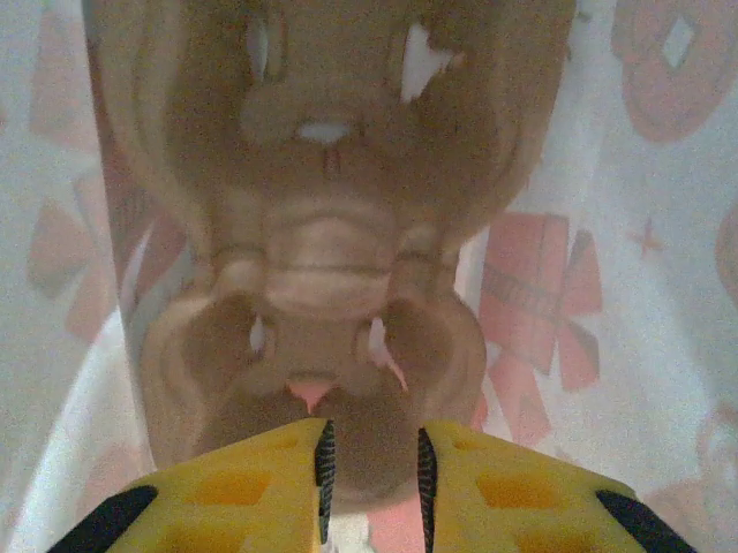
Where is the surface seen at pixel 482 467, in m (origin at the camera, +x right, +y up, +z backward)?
(0.018, -0.030, -0.069)

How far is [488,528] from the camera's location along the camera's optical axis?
2.14 inches

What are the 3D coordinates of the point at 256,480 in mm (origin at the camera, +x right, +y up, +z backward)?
(-17, -32, -69)

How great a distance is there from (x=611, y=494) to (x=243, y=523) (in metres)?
0.05

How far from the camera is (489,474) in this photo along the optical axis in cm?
6.9

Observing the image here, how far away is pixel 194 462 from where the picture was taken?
70mm

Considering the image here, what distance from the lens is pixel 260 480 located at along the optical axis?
6.9 cm

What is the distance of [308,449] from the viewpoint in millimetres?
74

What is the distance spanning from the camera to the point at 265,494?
6.2 cm

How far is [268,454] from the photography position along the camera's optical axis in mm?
73

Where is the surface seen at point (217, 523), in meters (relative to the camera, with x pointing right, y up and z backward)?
(-0.020, -0.032, -0.057)

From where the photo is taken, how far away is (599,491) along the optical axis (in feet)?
0.20

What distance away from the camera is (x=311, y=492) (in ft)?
0.21
